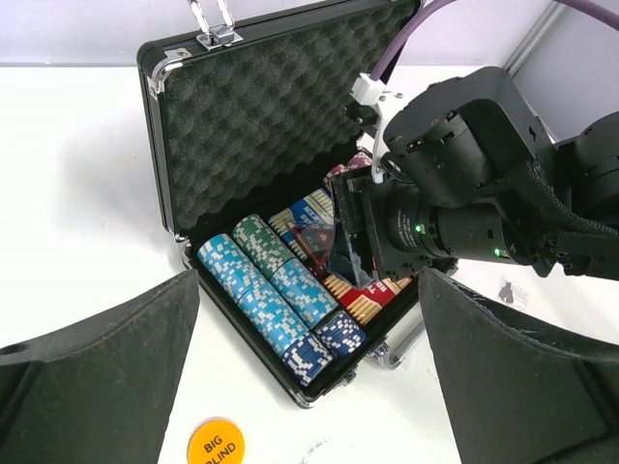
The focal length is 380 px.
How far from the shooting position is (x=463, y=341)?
0.11m

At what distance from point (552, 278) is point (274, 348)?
427 mm

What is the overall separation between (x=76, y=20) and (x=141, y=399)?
1.956 feet

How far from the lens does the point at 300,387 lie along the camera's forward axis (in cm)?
34.8

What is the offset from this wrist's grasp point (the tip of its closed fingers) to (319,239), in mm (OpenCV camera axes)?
(10, -13, 287)

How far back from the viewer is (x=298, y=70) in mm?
337

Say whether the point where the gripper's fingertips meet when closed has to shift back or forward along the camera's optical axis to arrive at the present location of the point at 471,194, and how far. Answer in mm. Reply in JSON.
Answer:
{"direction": "forward", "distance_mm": 64}

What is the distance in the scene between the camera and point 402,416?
38.7 cm

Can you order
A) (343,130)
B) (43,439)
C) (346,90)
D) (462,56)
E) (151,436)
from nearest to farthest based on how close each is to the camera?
(43,439) → (151,436) → (346,90) → (343,130) → (462,56)

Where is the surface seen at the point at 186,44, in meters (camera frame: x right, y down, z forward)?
(-0.080, -0.120, 0.237)

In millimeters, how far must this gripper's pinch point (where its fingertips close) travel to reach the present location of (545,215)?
137

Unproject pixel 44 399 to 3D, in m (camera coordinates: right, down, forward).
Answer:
(-0.046, 0.028, 0.064)

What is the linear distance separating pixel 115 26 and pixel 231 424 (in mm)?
545

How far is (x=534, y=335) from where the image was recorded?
0.08 m

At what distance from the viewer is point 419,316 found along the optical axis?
1.484 ft

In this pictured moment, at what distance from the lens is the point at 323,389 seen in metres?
0.35

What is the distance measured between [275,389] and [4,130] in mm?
442

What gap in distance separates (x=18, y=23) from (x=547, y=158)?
0.63m

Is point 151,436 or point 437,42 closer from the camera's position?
point 151,436

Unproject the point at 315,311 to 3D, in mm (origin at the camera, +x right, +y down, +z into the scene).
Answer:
(3, 77, 377)

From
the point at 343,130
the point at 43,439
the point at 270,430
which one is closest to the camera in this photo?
the point at 43,439

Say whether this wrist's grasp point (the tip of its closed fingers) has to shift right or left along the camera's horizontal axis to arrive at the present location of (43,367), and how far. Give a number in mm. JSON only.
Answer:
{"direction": "left", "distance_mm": 44}

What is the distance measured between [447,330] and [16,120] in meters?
0.56

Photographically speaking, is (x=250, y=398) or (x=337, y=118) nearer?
(x=250, y=398)

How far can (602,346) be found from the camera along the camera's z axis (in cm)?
7.4

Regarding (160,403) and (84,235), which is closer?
(160,403)

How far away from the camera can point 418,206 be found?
275 millimetres
